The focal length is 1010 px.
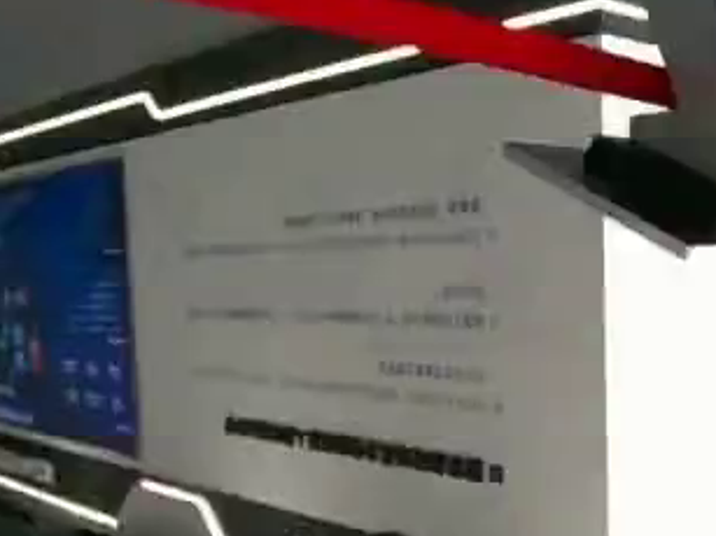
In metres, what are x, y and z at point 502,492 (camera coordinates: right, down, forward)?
(0.477, 0.741, 3.248)

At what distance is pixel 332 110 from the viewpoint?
4.157 m

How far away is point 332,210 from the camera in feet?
13.524

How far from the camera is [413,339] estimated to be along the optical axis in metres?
3.670

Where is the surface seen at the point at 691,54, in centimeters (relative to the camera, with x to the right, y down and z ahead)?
(39.9, -25.6, 118.7)

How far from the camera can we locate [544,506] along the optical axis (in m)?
3.095

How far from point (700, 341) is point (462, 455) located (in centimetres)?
89.4

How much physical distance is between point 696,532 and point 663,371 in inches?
21.76

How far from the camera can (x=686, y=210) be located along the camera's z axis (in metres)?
1.094

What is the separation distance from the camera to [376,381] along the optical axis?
381.6 centimetres

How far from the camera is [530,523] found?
10.292 feet

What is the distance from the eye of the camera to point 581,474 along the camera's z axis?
9.822 feet

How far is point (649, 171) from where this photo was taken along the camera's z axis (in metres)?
1.175

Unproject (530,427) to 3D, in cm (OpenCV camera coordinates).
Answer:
(55.6, 51.3, 317.5)
